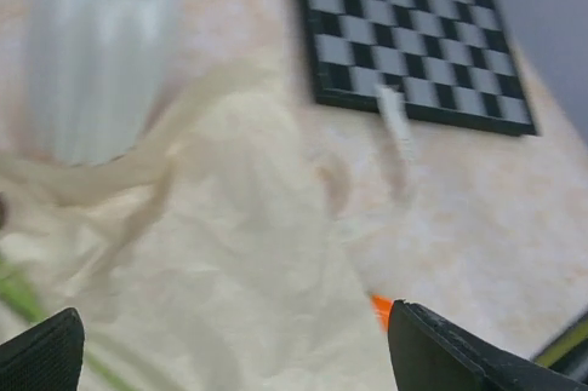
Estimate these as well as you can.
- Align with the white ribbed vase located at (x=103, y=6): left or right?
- Pretty sure it's left.
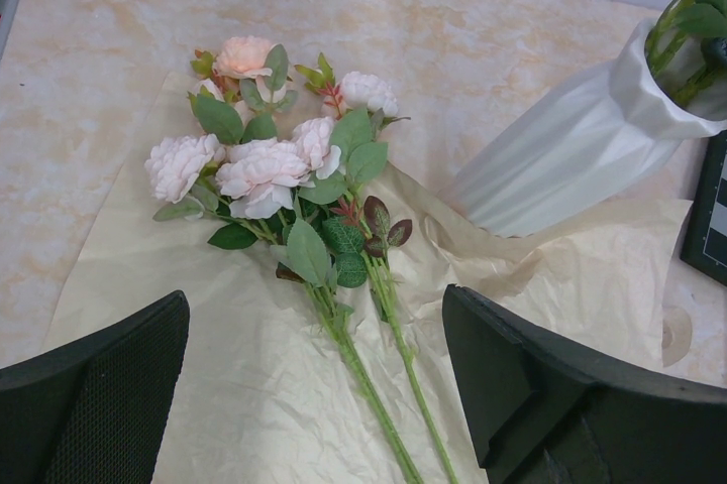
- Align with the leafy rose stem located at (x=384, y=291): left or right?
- Pretty sure it's right.
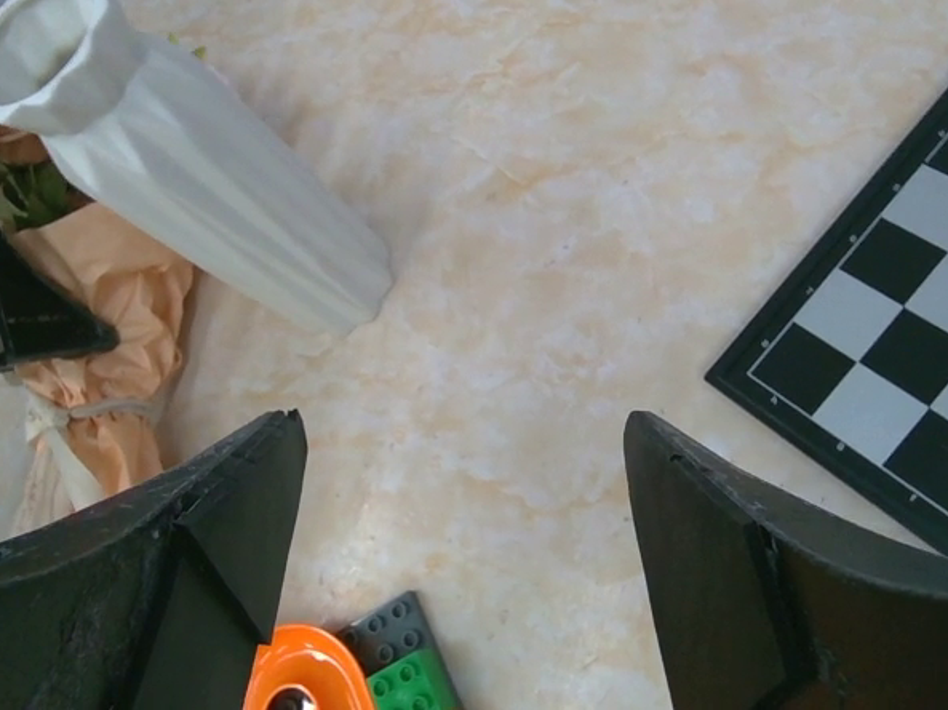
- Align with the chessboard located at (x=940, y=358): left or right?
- Pretty sure it's right.
